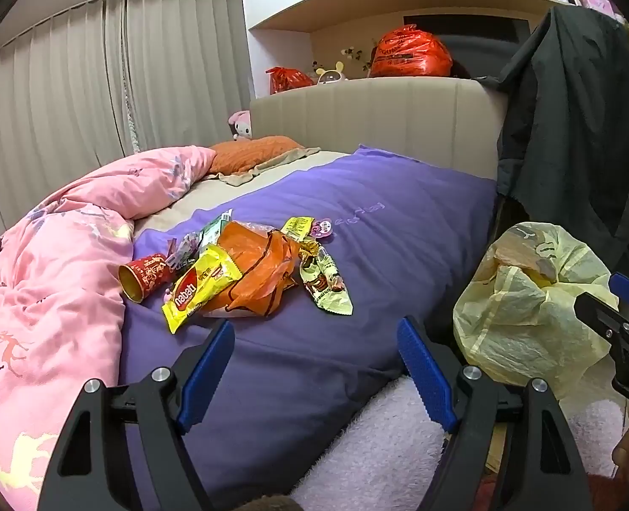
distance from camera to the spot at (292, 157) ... 103.7 cm
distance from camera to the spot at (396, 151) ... 91.6 cm
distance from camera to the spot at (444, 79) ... 66.0 cm
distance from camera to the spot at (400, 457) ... 20.3 cm
